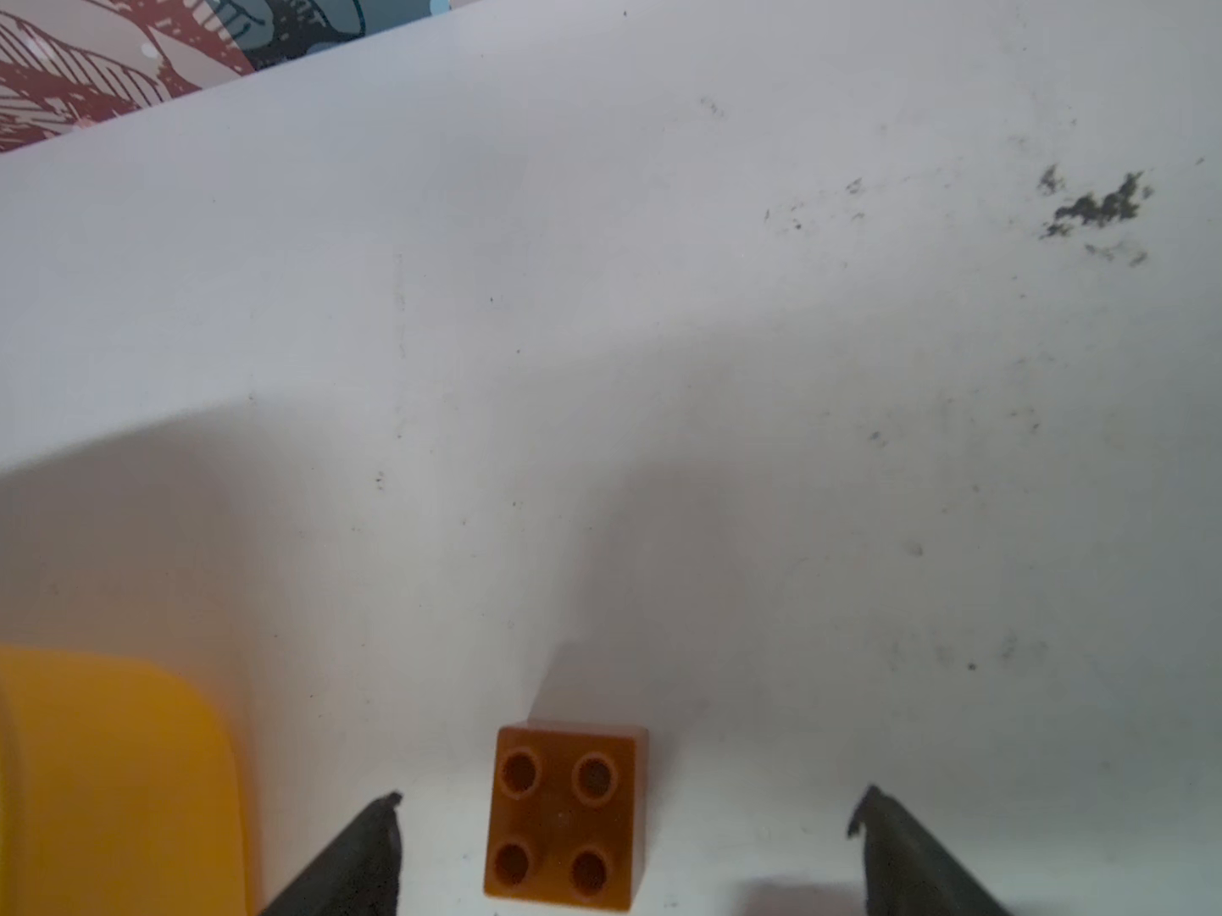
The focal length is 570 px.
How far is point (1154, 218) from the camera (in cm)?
15.2
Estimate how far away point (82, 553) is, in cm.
17.8
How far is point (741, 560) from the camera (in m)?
0.15
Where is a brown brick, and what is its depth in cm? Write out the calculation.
Pixel: (563, 819)
Endpoints: (490, 807), (643, 821)
Span in the image = √((643 − 490)² + (821 − 807)²) = 154 px
Actual span ≈ 3.3 cm
Distance = focal length × actual span ÷ span in the image = 570 × 3.3 ÷ 154 = 12.2 cm
